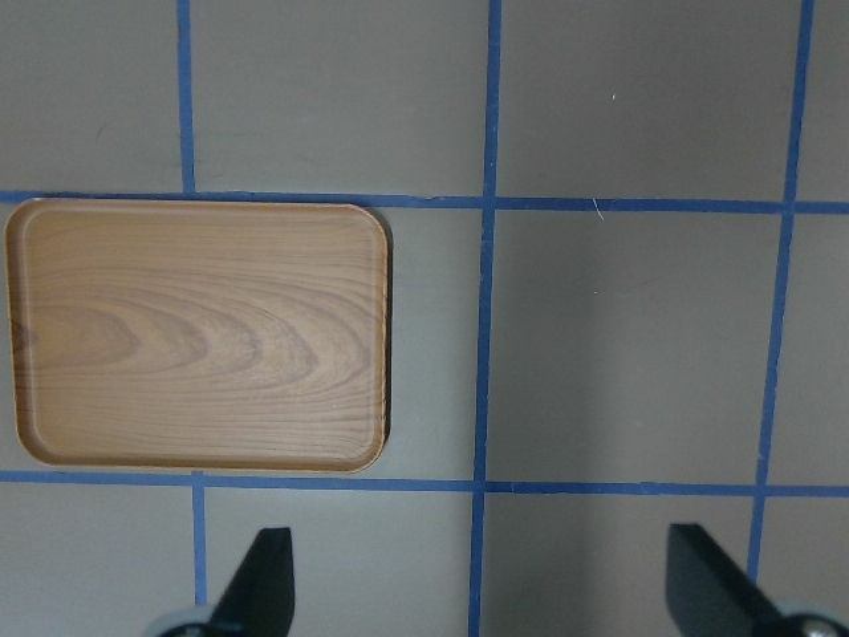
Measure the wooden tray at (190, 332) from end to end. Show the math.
Real size ≈ 31.3 cm
Endpoints: (11, 331), (387, 339)
Apparent size = √((387 - 11)² + (339 - 331)²) = 376 px
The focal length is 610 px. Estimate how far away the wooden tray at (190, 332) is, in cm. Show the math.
Distance from the camera = focal length · real size / apparent size = 610 · 31.3 / 376 = 50.8 cm
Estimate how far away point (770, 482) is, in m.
0.528
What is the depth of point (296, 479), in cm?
53.1
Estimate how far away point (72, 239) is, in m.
0.504
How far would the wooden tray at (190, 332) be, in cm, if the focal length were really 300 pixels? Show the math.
Distance from the camera = focal length · real size / apparent size = 300 · 31.3 / 376 = 25.0 cm
